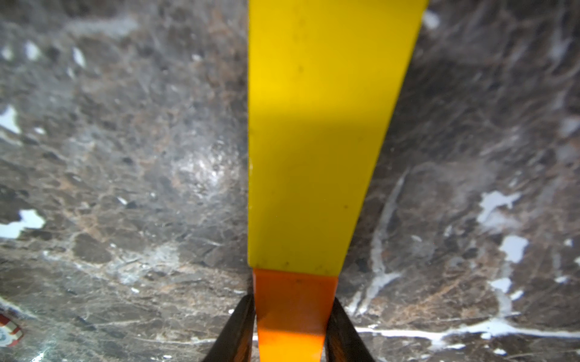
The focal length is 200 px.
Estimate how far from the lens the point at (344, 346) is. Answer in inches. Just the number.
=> 2.5
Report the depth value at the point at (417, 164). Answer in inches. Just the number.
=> 2.4
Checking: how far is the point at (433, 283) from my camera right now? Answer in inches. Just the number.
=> 3.4
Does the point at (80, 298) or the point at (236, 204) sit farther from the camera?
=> point at (80, 298)
